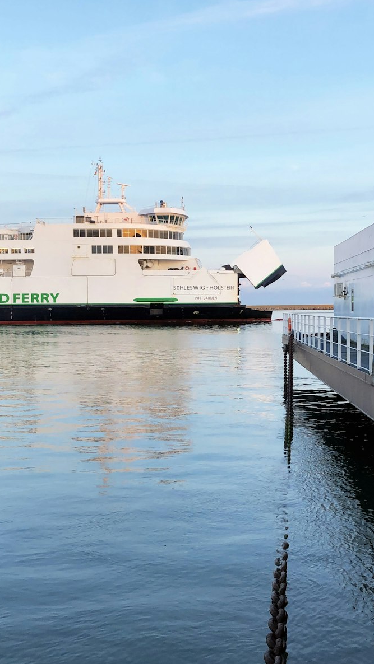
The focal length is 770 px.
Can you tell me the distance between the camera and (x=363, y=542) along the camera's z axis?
357 inches

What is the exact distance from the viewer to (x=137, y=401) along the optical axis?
22540 millimetres

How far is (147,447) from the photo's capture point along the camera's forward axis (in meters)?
15.3

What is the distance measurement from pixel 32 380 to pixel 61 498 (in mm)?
17412

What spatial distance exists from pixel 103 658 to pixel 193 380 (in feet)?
73.8

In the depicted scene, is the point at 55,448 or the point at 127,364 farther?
the point at 127,364

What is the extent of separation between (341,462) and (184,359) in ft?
78.1

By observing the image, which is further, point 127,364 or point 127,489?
point 127,364

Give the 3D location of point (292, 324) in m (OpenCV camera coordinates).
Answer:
(4.03, -0.29, 29.25)

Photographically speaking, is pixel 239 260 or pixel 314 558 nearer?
pixel 314 558

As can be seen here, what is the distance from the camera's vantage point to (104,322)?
77.9 metres

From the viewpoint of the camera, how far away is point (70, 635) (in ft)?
20.8

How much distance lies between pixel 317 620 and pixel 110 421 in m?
12.4

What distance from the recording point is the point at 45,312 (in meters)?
77.6

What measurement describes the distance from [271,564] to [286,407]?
1098 centimetres

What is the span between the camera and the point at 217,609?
6849mm

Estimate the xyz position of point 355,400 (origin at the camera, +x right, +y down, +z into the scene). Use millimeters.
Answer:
(3059, 1250, 13937)

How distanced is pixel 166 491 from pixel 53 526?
2.28 meters

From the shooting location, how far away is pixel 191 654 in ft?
19.6

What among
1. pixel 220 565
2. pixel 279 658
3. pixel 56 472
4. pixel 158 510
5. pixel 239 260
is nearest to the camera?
pixel 279 658

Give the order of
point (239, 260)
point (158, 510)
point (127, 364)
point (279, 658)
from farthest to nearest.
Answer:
point (239, 260)
point (127, 364)
point (158, 510)
point (279, 658)

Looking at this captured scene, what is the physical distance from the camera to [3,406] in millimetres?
21903

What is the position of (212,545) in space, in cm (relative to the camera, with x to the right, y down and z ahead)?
(29, 245, 884)
